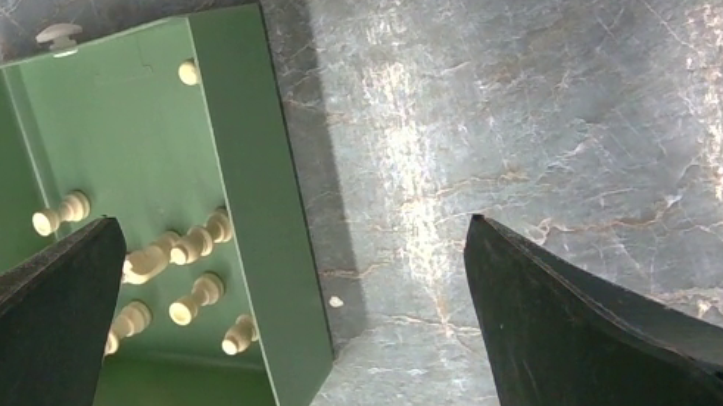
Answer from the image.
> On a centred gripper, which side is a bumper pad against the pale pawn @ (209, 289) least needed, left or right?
right
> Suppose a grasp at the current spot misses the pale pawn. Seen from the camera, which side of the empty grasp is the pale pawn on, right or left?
left
